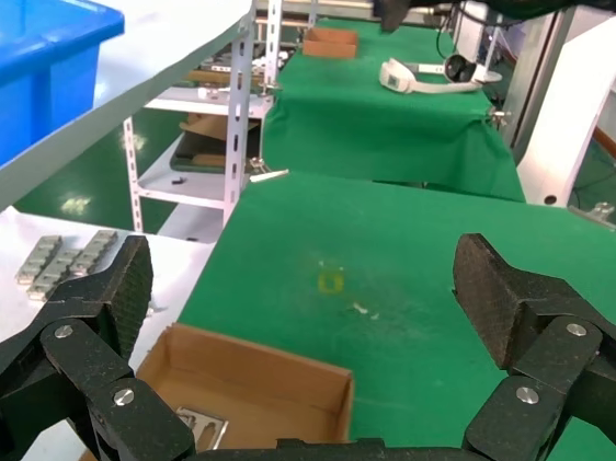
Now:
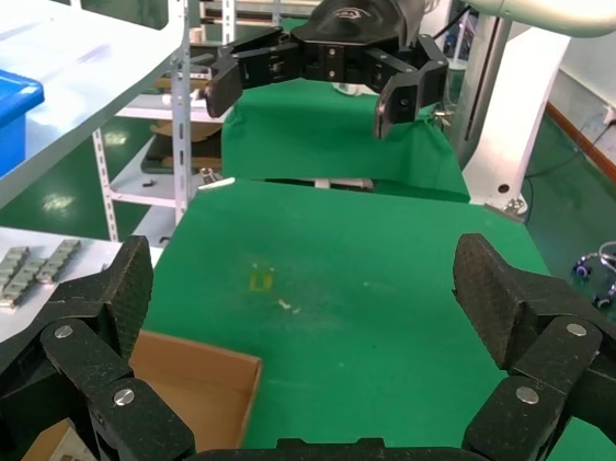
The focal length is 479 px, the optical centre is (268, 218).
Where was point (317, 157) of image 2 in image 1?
[365, 155]
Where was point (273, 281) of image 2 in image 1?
[345, 283]
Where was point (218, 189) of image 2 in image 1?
[271, 181]
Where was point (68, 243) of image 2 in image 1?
[104, 234]
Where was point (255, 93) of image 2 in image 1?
[298, 87]
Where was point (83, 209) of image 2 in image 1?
[106, 207]
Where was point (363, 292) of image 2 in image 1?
[449, 299]
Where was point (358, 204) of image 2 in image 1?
[428, 202]
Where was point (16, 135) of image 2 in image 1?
[87, 72]
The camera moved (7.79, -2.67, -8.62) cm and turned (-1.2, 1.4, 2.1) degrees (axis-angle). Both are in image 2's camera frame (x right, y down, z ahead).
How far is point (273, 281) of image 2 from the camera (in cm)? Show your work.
In image 1: (345, 283)
Lens distortion: small
Without the rotation = (345, 283) rotated by (1.2, -1.4, -2.1) degrees = (335, 270)
Parallax in x = 335 - 273 = 62 px
Pixels from centre = 335 - 268 = 67 px
Depth = (focal length × move right - pixels from centre × move ahead) / parallax = (479 × 7.79 - 67 × (-8.62)) / 62 = (3731.41 - (-577.54)) / 62 = 4308.95 / 62 = 69.5 cm
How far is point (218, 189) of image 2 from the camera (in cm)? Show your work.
In image 1: (271, 181)
Lens distortion: small
Without the rotation = (271, 181) rotated by (1.2, -1.4, -2.1) degrees = (258, 171)
Parallax in x = 258 - 218 = 40 px
Pixels from centre = 258 - 268 = -10 px
Depth = (focal length × move right - pixels from centre × move ahead) / parallax = (479 × 7.79 - (-10) × (-8.62)) / 40 = (3731.41 - 86.2) / 40 = 3645.21 / 40 = 91.1 cm
